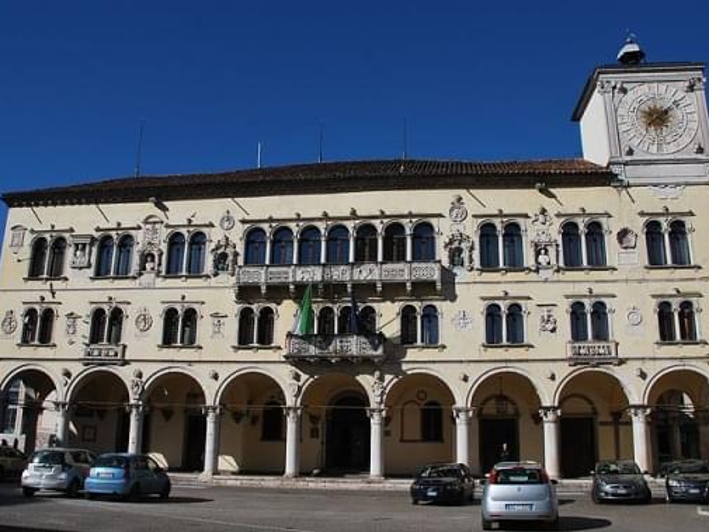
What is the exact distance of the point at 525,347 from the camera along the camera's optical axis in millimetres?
30061

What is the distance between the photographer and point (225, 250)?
108 ft

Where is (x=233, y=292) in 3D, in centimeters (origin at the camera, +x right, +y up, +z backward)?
(-551, -122, -3238)

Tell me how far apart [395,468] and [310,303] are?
8.46 metres

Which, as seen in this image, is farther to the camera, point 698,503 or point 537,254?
point 537,254

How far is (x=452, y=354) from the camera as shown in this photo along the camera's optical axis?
30374 millimetres

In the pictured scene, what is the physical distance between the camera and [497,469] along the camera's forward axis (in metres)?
15.7

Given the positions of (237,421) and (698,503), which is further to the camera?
(237,421)

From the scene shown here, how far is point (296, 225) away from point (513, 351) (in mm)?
11211

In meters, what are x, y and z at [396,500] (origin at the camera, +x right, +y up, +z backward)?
(1.40, -7.79, -23.55)

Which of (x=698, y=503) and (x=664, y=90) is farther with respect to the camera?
(x=664, y=90)

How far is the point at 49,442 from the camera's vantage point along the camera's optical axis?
3512cm

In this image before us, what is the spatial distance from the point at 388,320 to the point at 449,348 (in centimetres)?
295

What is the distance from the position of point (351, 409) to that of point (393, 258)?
7.18 m

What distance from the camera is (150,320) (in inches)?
1284

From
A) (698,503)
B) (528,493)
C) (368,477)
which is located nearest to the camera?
(528,493)

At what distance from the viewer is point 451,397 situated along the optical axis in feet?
105

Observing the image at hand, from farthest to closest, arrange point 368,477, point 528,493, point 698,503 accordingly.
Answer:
1. point 368,477
2. point 698,503
3. point 528,493

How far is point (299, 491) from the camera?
2627 centimetres

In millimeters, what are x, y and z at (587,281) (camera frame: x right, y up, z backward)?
(9999, -665, -30585)

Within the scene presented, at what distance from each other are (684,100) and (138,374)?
91.3 feet

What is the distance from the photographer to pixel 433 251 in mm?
31870

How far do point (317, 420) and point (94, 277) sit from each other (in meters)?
12.6
